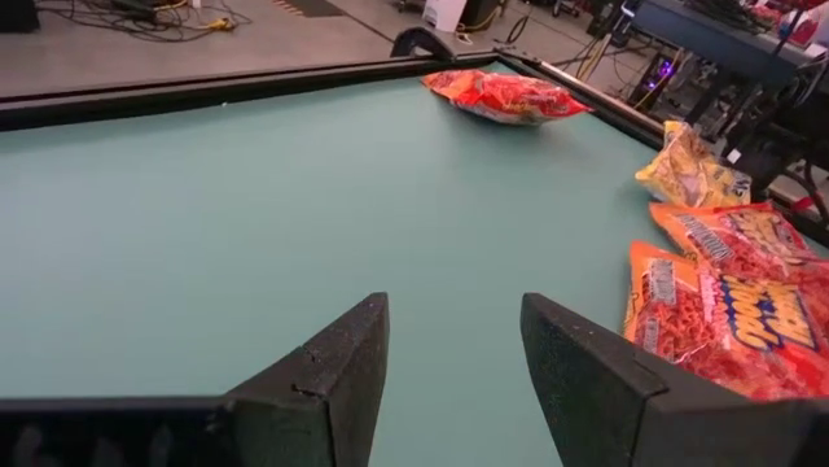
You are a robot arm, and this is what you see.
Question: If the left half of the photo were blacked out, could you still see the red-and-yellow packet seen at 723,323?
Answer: yes

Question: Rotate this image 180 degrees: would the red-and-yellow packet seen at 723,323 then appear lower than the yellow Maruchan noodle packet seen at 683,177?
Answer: no

